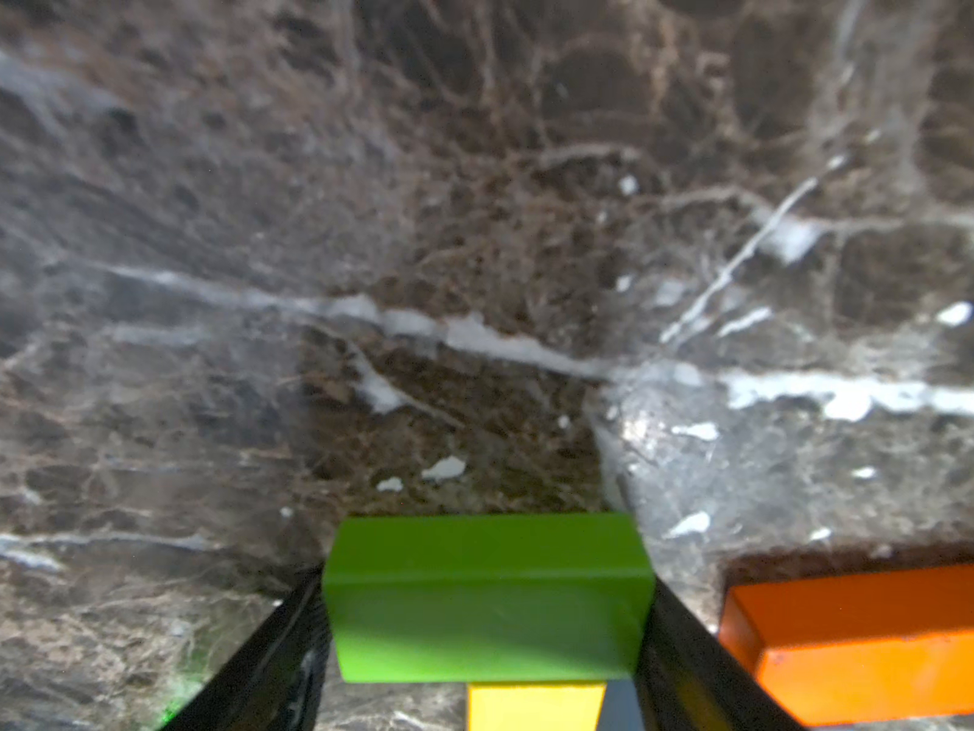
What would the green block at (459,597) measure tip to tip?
5.9 cm

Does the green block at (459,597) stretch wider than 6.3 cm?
nope

